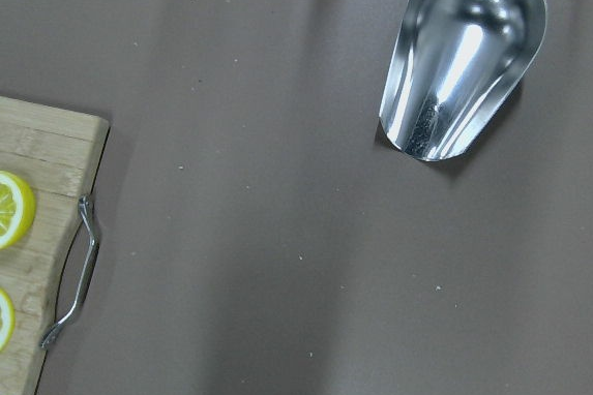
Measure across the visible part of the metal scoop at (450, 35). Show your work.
Real size ≈ 9.4 cm
Endpoints: (406, 6), (517, 80)
Apparent size = sqrt((517 - 406)^2 + (80 - 6)^2) = 133 px
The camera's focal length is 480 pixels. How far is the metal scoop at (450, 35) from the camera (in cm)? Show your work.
Distance = focal length * real size / apparent size = 480 * 9.4 / 133 = 33.9 cm
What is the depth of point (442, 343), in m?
0.34
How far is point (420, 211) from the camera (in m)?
0.36
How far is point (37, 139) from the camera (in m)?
0.37
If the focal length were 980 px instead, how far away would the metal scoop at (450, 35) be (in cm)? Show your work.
Distance = focal length * real size / apparent size = 980 * 9.4 / 133 = 69.3 cm
